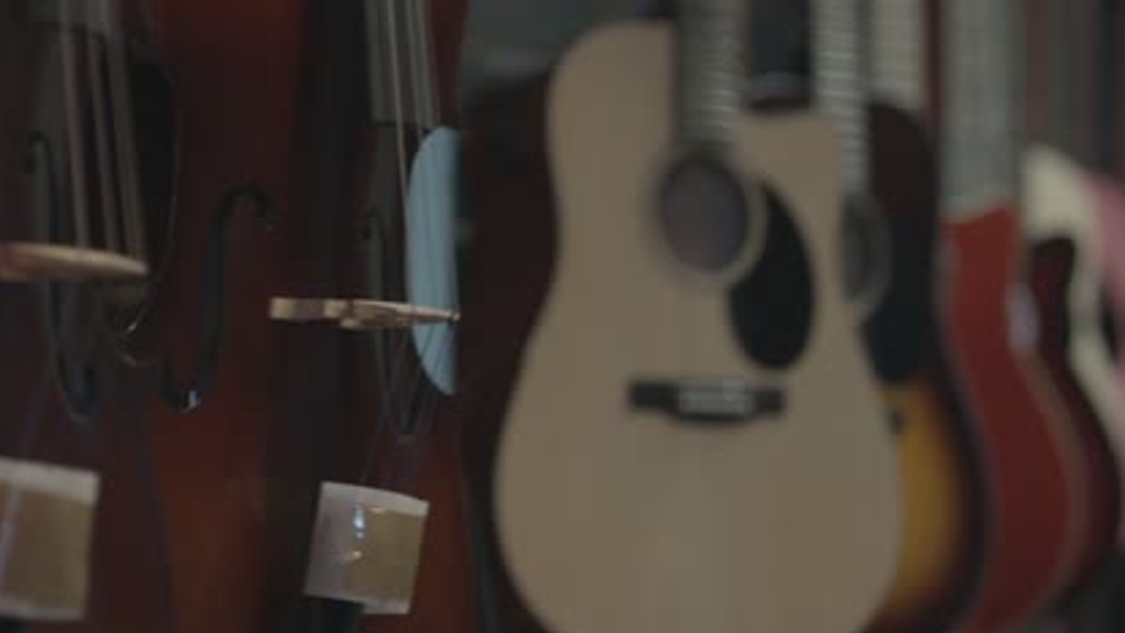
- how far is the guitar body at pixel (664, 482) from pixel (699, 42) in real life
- 0.38 m
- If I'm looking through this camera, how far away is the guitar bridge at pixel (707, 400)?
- 2.33 m
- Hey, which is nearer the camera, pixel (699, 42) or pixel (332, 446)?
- pixel (332, 446)
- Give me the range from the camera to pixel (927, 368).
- 2.59 m
